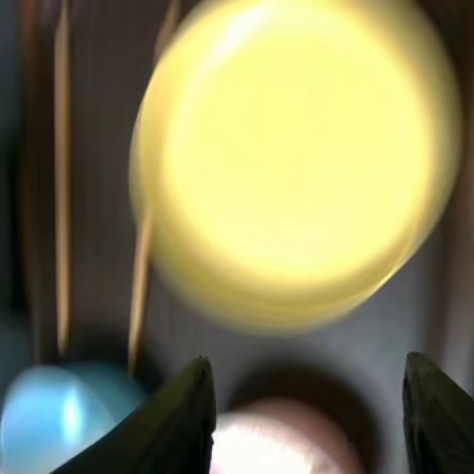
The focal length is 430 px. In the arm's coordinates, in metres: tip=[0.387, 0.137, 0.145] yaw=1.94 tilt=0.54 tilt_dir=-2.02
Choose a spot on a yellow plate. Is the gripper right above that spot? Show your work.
Yellow plate: pixel (296, 144)
Spot straight below the gripper: (405, 287)
Error right in the picture ~ -0.063 m
Error up in the picture ~ 0.080 m
Picture right, in the arm's axes = (cos(yaw), sin(yaw)) = (cos(1.94), sin(1.94)) = (-0.361, 0.933)
Picture up, in the arm's axes = (-sin(yaw), cos(yaw)) = (-0.933, -0.361)
Move = error right * picture right + error up * picture up = -0.063 * (-0.361, 0.933) + 0.080 * (-0.933, -0.361) = (-0.052, -0.088) m
Goal = tip + move = (0.387, 0.137) + (-0.052, -0.088) = (0.335, 0.049) m
Distance to move = sqrt((-0.052)**2 + (-0.088)**2) = 0.102 m
Lined up (within 0.02 m)? 0.102 >= 0.02, so no
